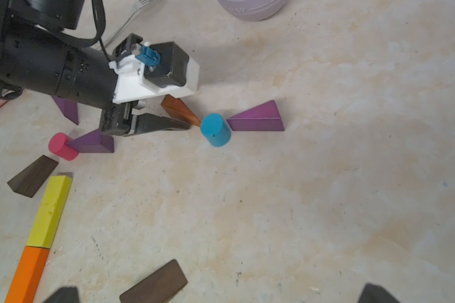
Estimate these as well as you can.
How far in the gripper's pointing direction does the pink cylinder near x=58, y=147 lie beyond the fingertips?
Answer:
Around 28.5 cm.
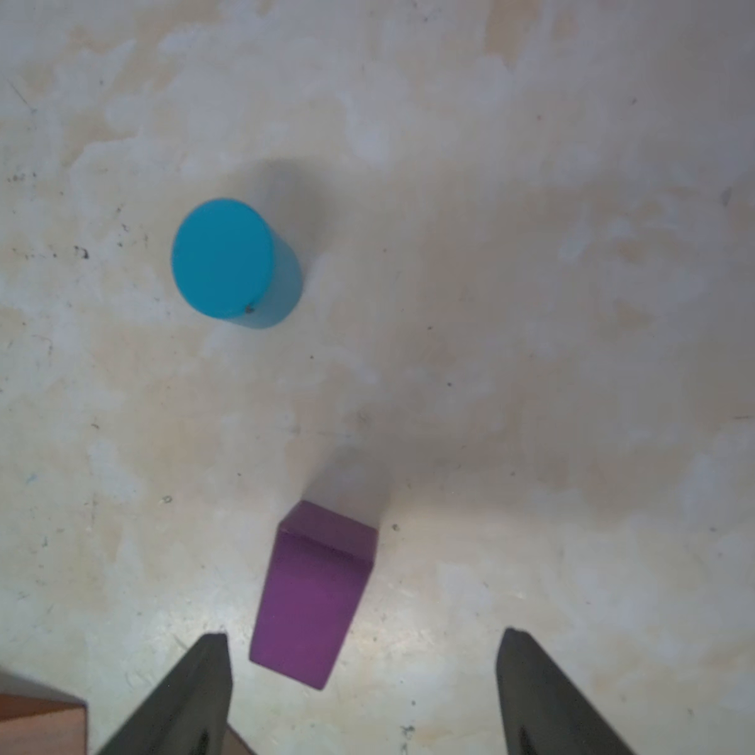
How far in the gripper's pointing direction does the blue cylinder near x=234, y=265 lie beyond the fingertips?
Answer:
Around 4.4 cm.
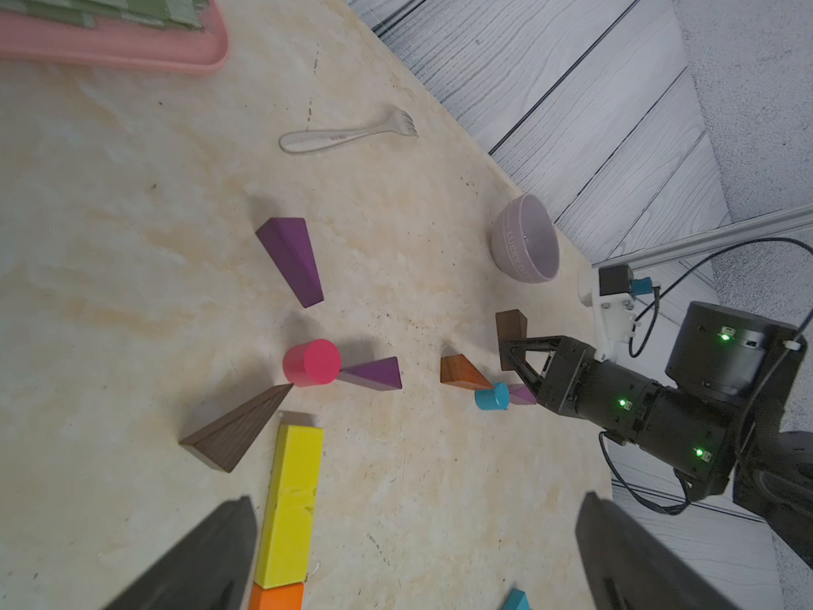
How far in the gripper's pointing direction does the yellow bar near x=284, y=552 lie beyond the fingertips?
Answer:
Around 7.5 cm.
